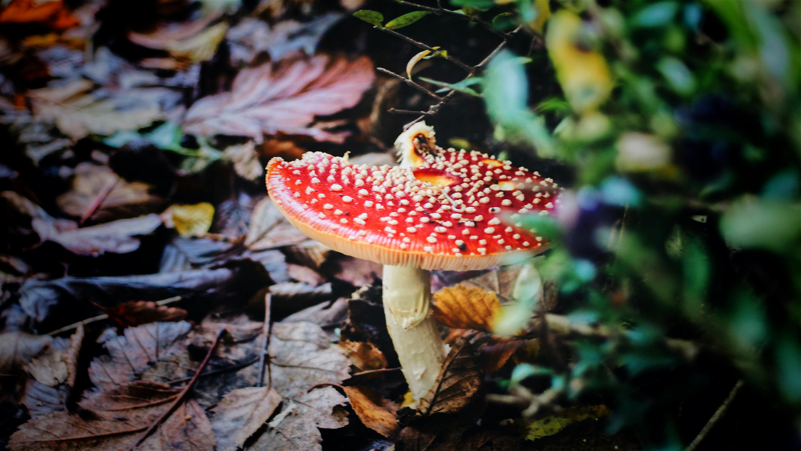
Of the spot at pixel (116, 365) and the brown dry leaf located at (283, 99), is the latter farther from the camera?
yes
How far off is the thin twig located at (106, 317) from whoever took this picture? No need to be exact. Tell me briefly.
Looks like 11 inches.
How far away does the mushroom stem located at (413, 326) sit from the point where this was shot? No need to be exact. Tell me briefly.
9 inches or so.
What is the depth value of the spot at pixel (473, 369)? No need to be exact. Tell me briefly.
9 inches.
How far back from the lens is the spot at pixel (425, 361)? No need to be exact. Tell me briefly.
Maybe 10 inches.
